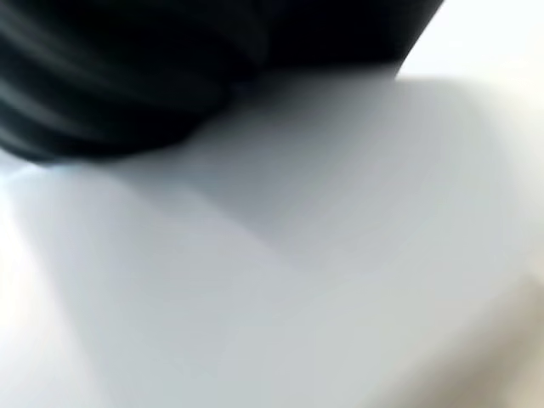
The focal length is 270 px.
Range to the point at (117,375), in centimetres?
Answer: Maybe 8.2 cm.
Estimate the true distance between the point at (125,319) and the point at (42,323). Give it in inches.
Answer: 1.1 in
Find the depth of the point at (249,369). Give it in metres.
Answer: It's about 0.083 m away.
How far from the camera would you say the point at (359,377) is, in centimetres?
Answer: Maybe 8.3 cm.
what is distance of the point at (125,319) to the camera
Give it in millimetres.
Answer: Somewhere near 90 mm.
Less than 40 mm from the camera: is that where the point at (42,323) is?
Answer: no
